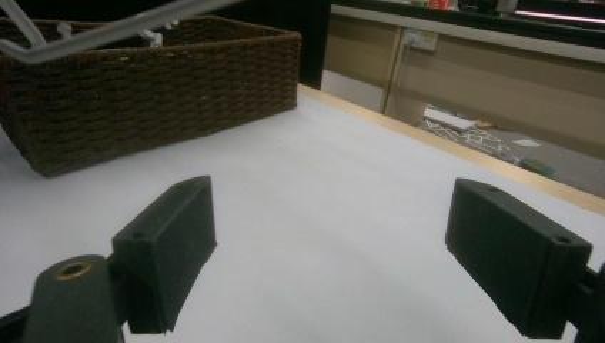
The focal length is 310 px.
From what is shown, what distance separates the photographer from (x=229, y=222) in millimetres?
296

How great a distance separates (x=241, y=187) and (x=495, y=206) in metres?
0.29

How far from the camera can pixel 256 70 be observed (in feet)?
1.51

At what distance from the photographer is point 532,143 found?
2.26m

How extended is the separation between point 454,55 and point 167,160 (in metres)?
1.61

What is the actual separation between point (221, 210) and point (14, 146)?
28.5 centimetres

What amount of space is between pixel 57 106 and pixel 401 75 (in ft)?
5.82

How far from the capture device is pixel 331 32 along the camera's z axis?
1.97 metres

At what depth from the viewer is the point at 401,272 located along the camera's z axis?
260mm

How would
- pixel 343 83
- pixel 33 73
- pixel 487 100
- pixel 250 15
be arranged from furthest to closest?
1. pixel 343 83
2. pixel 487 100
3. pixel 250 15
4. pixel 33 73

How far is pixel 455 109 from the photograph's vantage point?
1.66 metres

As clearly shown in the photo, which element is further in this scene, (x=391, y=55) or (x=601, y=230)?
(x=391, y=55)

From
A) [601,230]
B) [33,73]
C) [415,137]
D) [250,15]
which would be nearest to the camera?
[33,73]

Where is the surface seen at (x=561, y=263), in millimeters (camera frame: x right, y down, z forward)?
(56, 20, 66)

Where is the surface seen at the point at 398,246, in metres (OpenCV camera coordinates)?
(0.089, 0.069, 0.285)

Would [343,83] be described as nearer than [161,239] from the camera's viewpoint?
No

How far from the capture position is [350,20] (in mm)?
1852

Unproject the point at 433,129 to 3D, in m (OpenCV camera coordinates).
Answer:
(0.984, -0.314, 2.322)

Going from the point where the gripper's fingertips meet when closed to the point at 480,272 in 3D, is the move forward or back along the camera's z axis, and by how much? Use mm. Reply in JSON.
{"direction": "back", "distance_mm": 25}

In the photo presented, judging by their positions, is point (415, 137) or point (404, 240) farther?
point (415, 137)

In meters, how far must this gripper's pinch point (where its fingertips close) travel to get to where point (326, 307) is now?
0.15

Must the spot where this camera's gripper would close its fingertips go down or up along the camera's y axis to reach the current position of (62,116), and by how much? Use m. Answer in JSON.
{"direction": "up", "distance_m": 0.063}

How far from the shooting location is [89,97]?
324mm

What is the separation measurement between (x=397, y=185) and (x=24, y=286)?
354mm

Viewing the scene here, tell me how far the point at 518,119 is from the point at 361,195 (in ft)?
4.93

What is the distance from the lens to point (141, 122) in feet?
1.22

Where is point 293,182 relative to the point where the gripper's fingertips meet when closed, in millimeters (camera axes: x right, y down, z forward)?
(-19, 6, 247)
